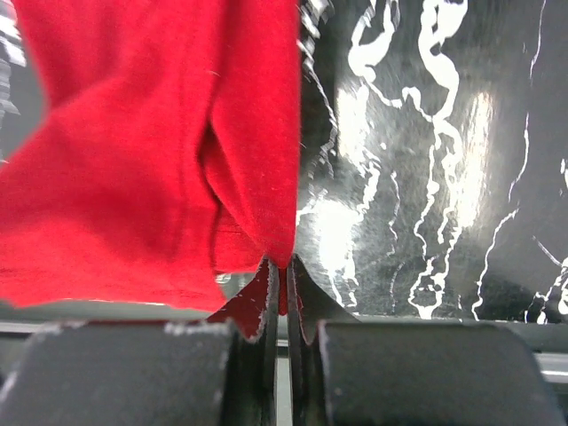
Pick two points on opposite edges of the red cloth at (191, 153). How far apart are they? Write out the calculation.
Actual size ≈ 15.8 cm
Endpoints: (18, 152), (297, 155)
Size in pixels = √((297 - 18)² + (155 - 152)²) = 279 px
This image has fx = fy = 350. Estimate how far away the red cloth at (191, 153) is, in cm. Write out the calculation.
Depth = focal length × actual size / size in pixels = 350 × 15.8 / 279 = 19.8 cm
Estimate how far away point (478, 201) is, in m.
0.228
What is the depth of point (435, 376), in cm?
3.1
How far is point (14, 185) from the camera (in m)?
0.195
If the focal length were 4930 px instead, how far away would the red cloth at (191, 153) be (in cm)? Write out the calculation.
Depth = focal length × actual size / size in pixels = 4930 × 15.8 / 279 = 279.2 cm
